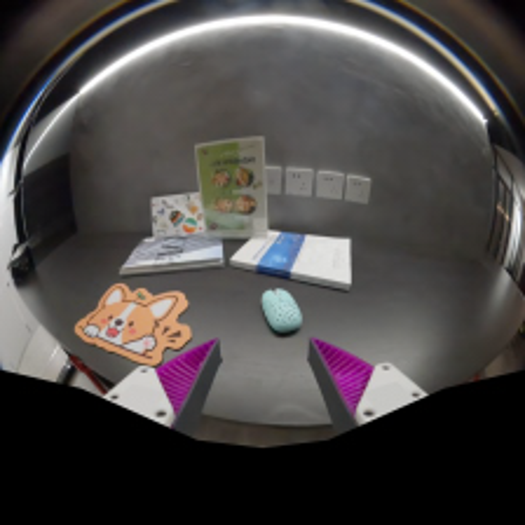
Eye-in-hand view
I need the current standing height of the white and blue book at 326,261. Around 3.2cm.
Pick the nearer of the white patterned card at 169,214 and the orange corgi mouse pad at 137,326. The orange corgi mouse pad.
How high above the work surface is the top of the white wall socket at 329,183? Around 22.9cm.
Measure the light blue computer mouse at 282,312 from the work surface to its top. Around 3.8cm.
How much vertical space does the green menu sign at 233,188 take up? Around 30.7cm.
